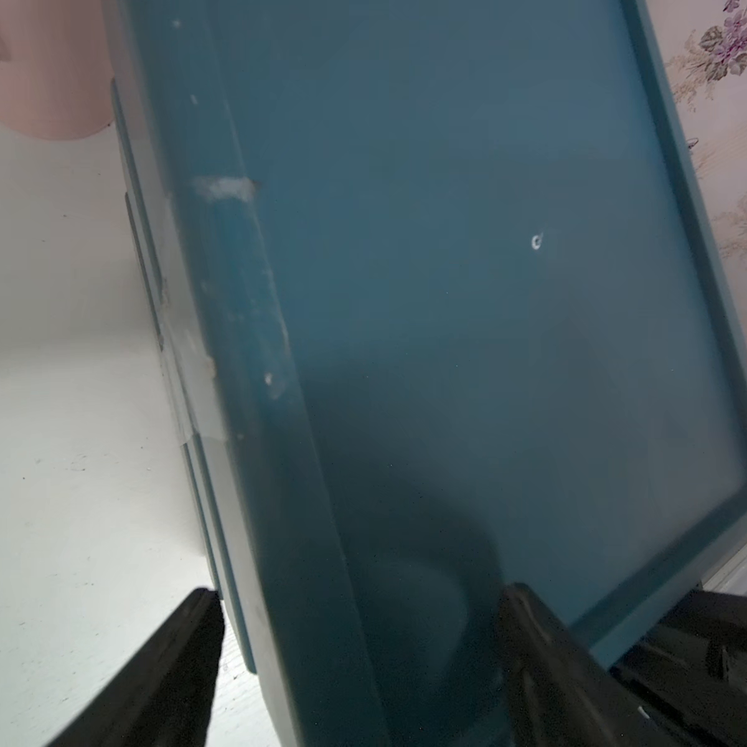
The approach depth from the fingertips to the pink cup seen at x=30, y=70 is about 7.8 inches.
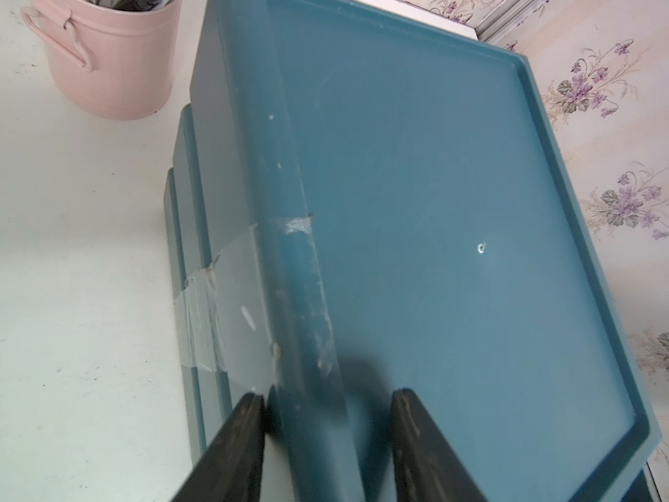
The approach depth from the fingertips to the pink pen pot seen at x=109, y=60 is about 7.3 inches.
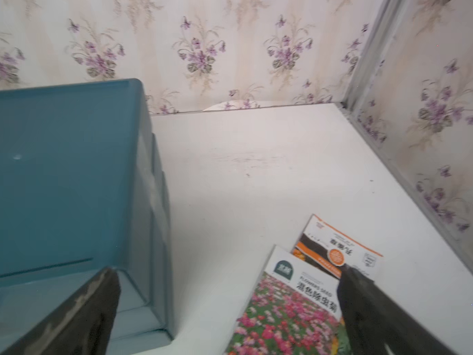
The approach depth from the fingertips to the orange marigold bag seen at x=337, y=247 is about 8.0 inches.
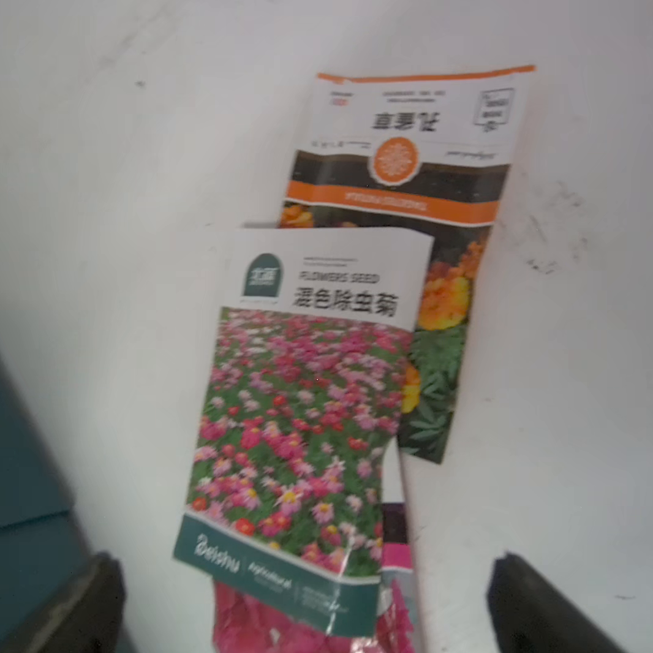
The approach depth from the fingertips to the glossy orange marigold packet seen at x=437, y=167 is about 6.1 inches.
